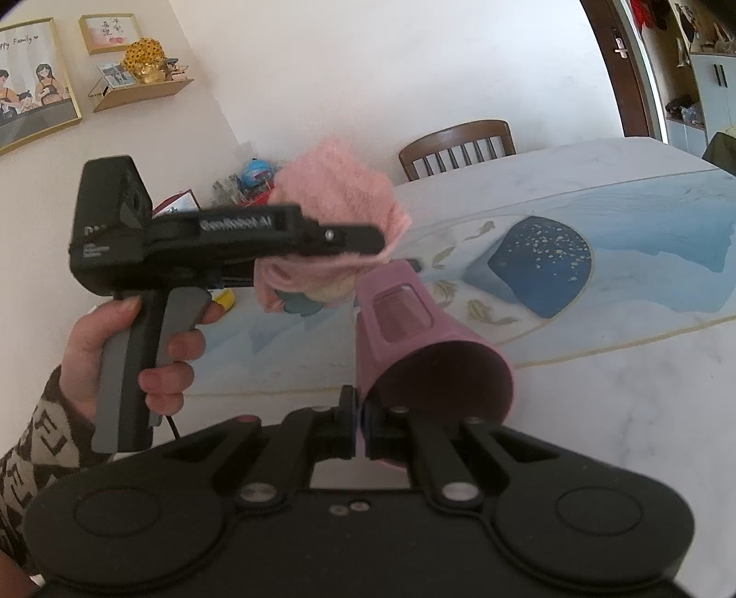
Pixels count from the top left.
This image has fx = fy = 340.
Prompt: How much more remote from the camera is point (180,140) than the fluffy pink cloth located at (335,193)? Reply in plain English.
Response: The depth gap between the fluffy pink cloth located at (335,193) and the farther point (180,140) is 88.3 centimeters.

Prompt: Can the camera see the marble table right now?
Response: yes

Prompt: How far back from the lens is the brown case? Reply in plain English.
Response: I can't see the brown case here.

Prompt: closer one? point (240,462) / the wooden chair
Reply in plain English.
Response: For point (240,462) versus the wooden chair, closer to the camera is point (240,462).

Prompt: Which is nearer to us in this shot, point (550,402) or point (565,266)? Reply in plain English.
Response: Measured from the camera, the closer of point (550,402) and point (565,266) is point (550,402).

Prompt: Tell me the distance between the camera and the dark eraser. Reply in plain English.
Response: The camera can't see the dark eraser from here.

